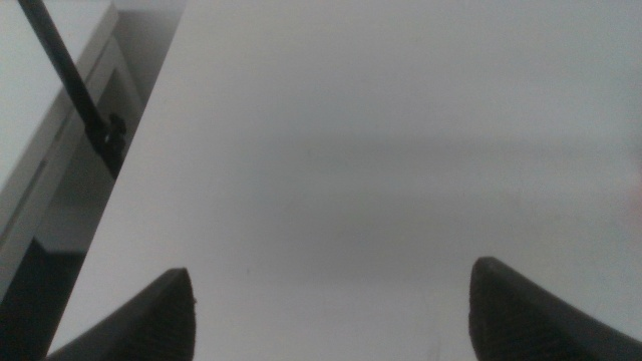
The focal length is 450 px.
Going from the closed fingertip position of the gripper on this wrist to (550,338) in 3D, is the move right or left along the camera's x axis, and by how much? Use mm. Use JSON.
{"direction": "right", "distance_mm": 37}

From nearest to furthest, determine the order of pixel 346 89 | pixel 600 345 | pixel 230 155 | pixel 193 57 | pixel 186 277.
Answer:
pixel 600 345, pixel 186 277, pixel 230 155, pixel 346 89, pixel 193 57

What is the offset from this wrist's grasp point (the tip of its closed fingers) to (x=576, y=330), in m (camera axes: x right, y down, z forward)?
(0.041, -0.005, -0.040)

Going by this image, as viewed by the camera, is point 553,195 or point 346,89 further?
point 346,89

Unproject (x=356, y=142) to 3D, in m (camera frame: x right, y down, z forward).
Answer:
(0.032, -0.034, 0.407)

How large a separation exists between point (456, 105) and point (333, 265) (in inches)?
8.24

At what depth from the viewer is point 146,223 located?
35.6 cm

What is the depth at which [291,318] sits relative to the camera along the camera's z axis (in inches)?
11.99

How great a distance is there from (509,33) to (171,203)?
1.329ft

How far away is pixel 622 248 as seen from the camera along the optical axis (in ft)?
1.10

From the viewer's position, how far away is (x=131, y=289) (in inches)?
12.72

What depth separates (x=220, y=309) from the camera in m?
0.31

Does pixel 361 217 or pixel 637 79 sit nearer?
pixel 361 217

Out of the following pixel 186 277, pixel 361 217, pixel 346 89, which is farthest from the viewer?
pixel 346 89

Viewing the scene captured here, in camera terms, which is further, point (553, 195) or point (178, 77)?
point (178, 77)

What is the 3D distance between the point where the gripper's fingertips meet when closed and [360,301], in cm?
19.9

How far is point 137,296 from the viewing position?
10.1 centimetres

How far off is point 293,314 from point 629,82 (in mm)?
407

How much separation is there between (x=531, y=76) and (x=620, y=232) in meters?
0.19

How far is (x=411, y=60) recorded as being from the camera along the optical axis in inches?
18.94

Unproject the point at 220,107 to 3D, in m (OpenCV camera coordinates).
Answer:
(-0.097, -0.070, 0.439)

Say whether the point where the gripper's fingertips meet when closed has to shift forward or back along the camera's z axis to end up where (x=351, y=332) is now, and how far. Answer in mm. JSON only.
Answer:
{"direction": "forward", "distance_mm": 179}

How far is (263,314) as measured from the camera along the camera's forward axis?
30.7cm

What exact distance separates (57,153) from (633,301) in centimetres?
50.6

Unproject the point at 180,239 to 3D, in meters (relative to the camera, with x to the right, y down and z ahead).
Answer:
(-0.107, 0.045, 0.346)

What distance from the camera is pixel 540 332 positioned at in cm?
8.4

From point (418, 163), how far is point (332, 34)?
20.9cm
